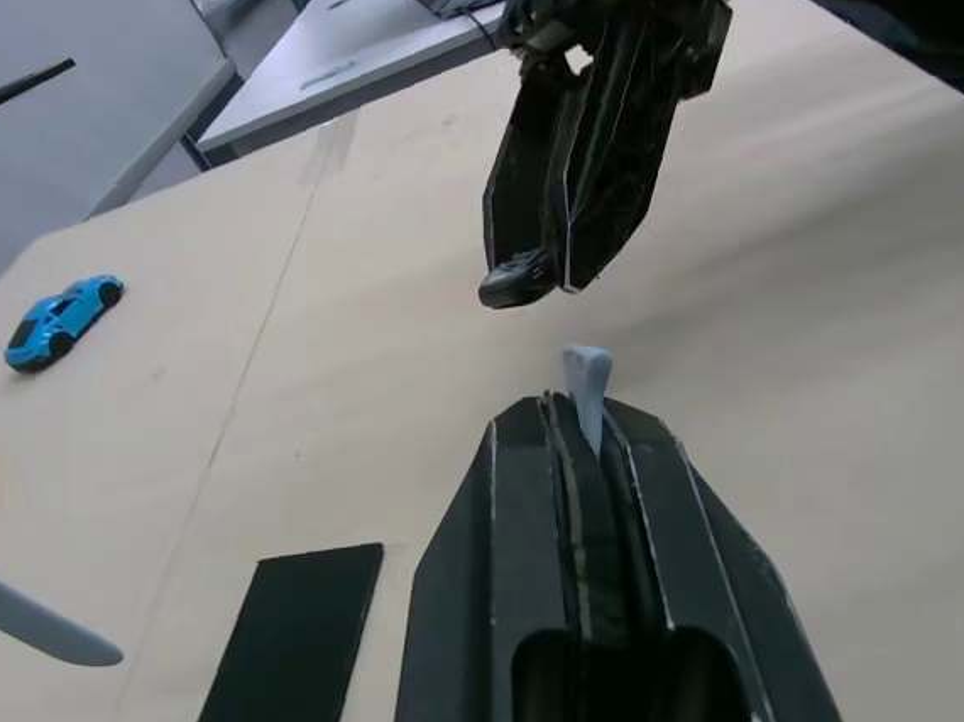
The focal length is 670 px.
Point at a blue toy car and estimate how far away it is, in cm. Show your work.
Position in the image: (54, 323)
Edges: (13, 368), (102, 275)
Size in pixels = √((102 - 13)² + (368 - 275)²) = 129 px
True size ≈ 9.5 cm
Depth = focal length · true size / size in pixels = 670 · 9.5 / 129 = 49.3 cm
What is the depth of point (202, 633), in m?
0.24
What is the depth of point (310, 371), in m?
0.35
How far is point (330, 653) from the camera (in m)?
0.22
